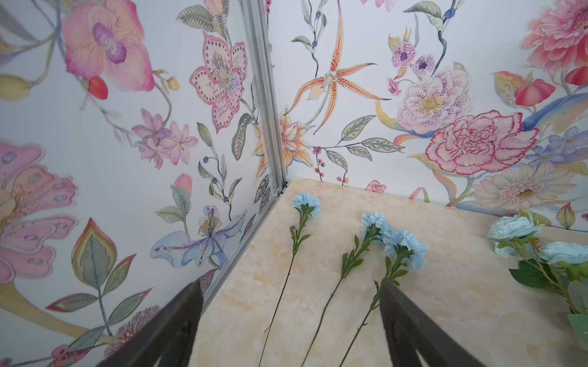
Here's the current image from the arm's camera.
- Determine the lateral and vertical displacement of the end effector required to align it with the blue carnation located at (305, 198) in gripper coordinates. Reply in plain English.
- Aligning the claw with the blue carnation located at (305, 198) in gripper coordinates takes 0.032 m right and 0.165 m down.
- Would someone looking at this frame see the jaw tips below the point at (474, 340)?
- No.
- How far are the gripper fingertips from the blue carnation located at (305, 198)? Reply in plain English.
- The blue carnation located at (305, 198) sits 0.384 m from the gripper's fingertips.
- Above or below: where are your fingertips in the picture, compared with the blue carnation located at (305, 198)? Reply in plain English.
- The fingertips appear below the blue carnation located at (305, 198) in the picture.
